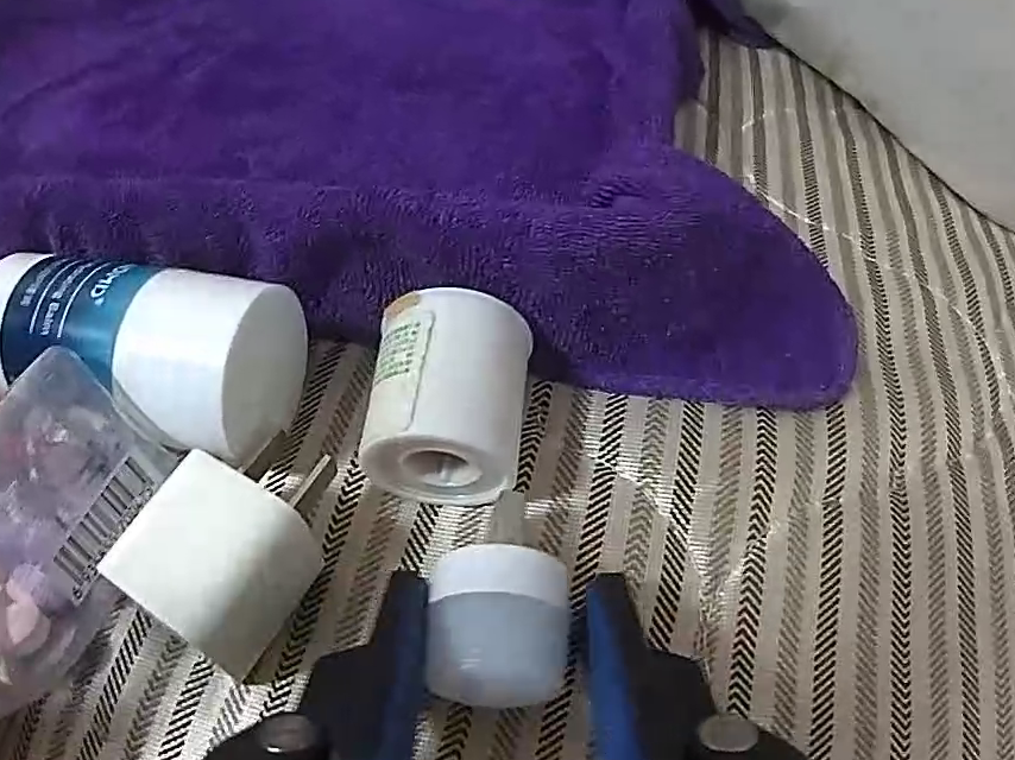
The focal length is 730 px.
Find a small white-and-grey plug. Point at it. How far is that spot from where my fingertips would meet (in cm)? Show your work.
Where the fingertips would meet: pixel (512, 612), depth ≈ 12.9 cm
Small white-and-grey plug: pixel (498, 625), depth ≈ 10.7 cm
Forward = object depth - fingertip depth = 10.7 - 12.9 = -2.2 cm
Right of the fingertips ≈ -0.2 cm
Down from the fingertips ≈ -0.4 cm
Straight-line distance = sqrt(forward^2 + right^2 + down^2) = sqrt((-2.2)^2 + (-0.2)^2 + (-0.4)^2) = 2.2 cm
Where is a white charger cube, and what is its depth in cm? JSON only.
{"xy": [219, 553], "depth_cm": 10.8}
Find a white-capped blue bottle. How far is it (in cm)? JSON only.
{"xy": [147, 352], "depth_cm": 12.3}
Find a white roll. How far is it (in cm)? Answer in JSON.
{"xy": [451, 399], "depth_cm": 12.2}
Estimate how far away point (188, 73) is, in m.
0.236
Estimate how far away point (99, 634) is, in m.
0.122
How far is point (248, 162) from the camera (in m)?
0.200
